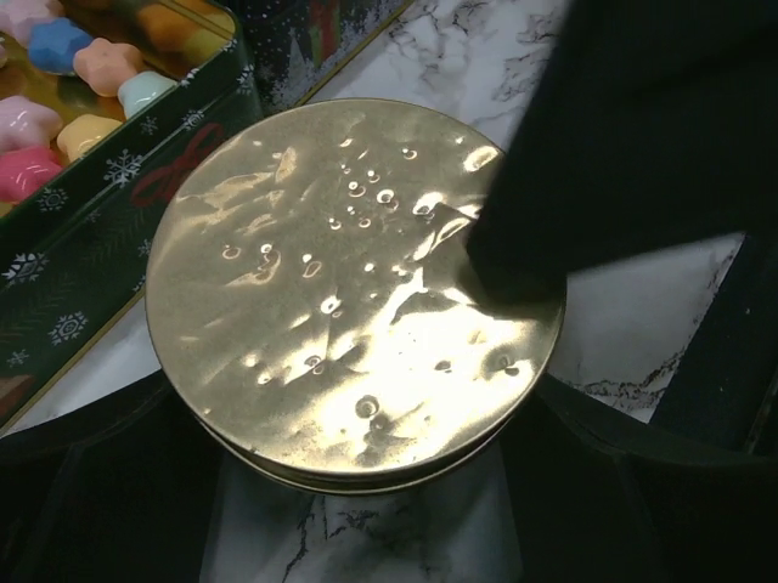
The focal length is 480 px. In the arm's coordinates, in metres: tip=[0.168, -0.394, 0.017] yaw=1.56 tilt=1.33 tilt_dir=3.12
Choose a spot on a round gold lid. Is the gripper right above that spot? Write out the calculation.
Round gold lid: at (320, 333)
Going straight down, the gripper lands at: (371, 357)
Gap right in the picture ≈ -0.011 m
Gap up in the picture ≈ -0.017 m (measured parallel to the ground, though from here the point appears above the landing spot)
Picture right, in the arm's axes = (cos(yaw), sin(yaw)) = (cos(1.56), sin(1.56)) = (0.011, 1.000)
Picture up, in the arm's axes = (-sin(yaw), cos(yaw)) = (-1.000, 0.011)
Move = gap right · picture right + gap up · picture up = -0.011 · (0.011, 1.000) + (-0.017) · (-1.000, 0.011) = (0.017, -0.011) m
Goal = tip + move = (0.168, -0.394) + (0.017, -0.011) = (0.185, -0.405) m
Distance to move = √(0.017² + (-0.011)²) = 0.02025 m
Lined up (within 0.02 m)? 0.02025 ≥ 0.02, so no
